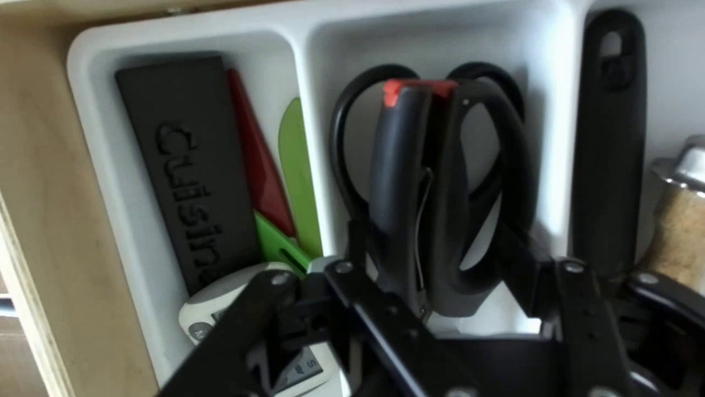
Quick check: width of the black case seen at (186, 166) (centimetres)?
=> About 4.4 cm across.
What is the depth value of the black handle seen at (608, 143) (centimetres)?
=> That's 16.5 cm.
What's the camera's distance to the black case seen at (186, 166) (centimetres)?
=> Around 18.6 cm.
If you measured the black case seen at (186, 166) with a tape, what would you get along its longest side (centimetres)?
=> I'd say 10.4 cm.
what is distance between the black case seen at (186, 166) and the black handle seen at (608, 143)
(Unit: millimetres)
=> My estimate is 182 mm.
